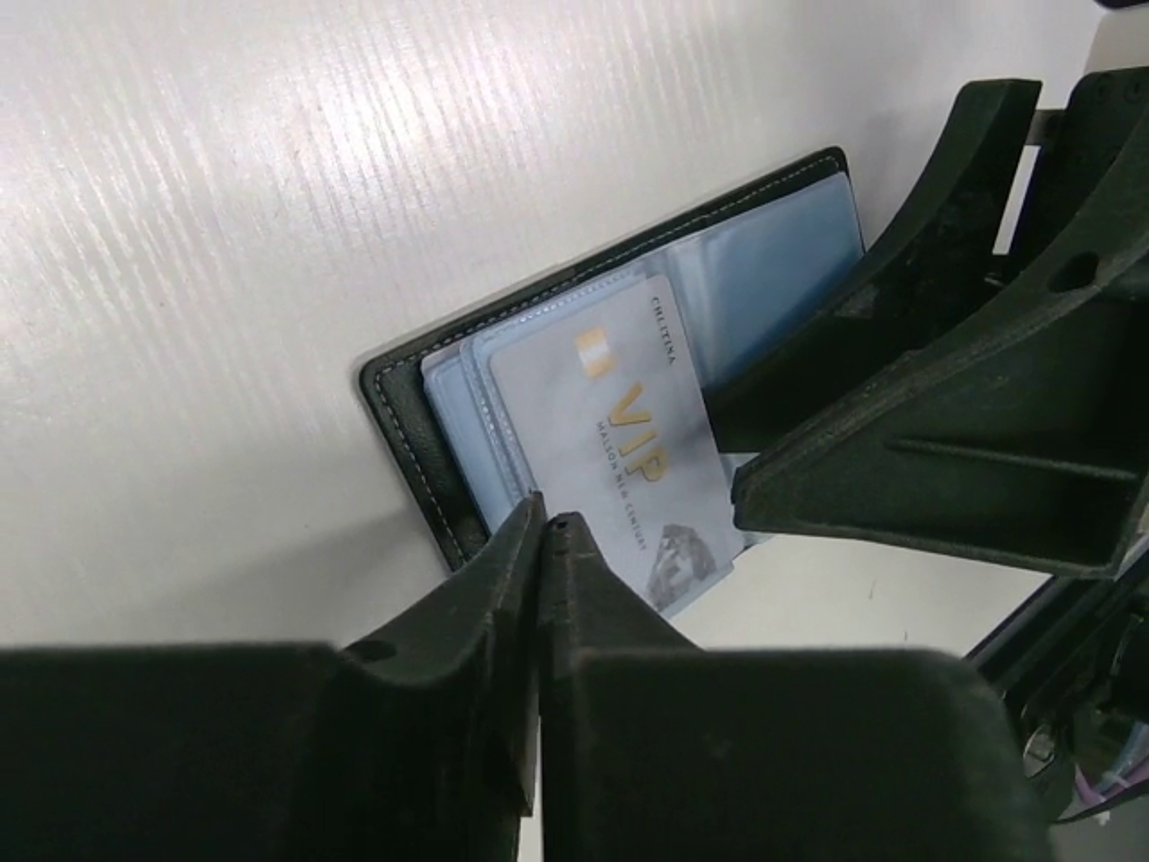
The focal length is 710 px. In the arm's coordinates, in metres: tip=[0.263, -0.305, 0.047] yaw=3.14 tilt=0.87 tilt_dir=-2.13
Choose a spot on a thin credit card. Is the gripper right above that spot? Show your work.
Thin credit card: pixel (600, 394)
Where the gripper would land: (506, 507)
Gap right in the picture ≈ 0.024 m
Gap up in the picture ≈ 0.025 m
Picture right, in the arm's axes = (cos(yaw), sin(yaw)) = (cos(3.14), sin(3.14)) = (-1.000, 0.002)
Picture up, in the arm's axes = (-sin(yaw), cos(yaw)) = (-0.002, -1.000)
Move = gap right * picture right + gap up * picture up = 0.024 * (-1.000, 0.002) + 0.025 * (-0.002, -1.000) = (-0.024, -0.025) m
New position = tip + move = (0.263, -0.305) + (-0.024, -0.025) = (0.239, -0.330) m
Length of the move = sqrt((-0.024)^2 + (-0.025)^2) = 0.035 m
Lined up (within 0.02 m)? 0.035 >= 0.02, so no
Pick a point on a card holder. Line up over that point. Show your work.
Card holder: pixel (401, 404)
Where the gripper would land: (506, 507)
Gap right in the picture ≈ -0.022 m
Gap up in the picture ≈ 0.025 m
Picture right, in the arm's axes = (cos(yaw), sin(yaw)) = (cos(3.14), sin(3.14)) = (-1.000, 0.002)
Picture up, in the arm's axes = (-sin(yaw), cos(yaw)) = (-0.002, -1.000)
Move = gap right * picture right + gap up * picture up = -0.022 * (-1.000, 0.002) + 0.025 * (-0.002, -1.000) = (0.022, -0.025) m
New position = tip + move = (0.263, -0.305) + (0.022, -0.025) = (0.285, -0.330) m
Length of the move = sqrt(0.022^2 + (-0.025)^2) = 0.033 m
Already lined up (within 0.02 m)? 0.033 >= 0.02, so no
